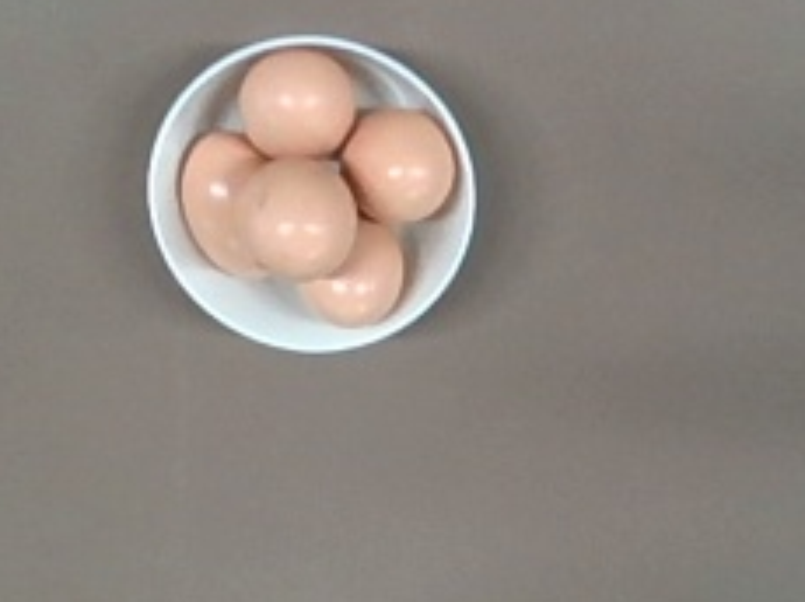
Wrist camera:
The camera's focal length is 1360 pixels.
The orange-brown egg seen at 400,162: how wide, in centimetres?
4.0 cm

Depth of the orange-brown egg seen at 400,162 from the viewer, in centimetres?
48.4 cm

